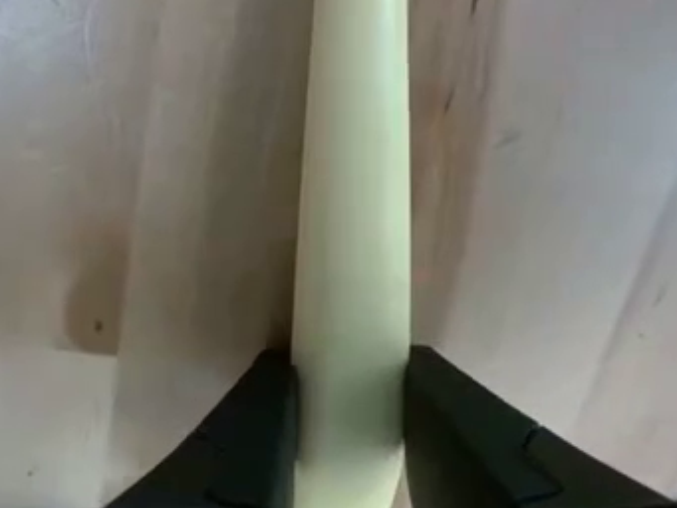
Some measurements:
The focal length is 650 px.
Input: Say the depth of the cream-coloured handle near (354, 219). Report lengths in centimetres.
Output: 9.2 cm
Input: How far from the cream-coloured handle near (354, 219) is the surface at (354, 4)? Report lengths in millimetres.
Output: 28 mm
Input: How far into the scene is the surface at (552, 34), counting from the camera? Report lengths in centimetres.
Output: 9.2 cm
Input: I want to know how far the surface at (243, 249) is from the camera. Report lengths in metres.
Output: 0.093 m
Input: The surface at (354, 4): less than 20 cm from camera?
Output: Yep
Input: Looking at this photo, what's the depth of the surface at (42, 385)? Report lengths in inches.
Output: 3.7 in
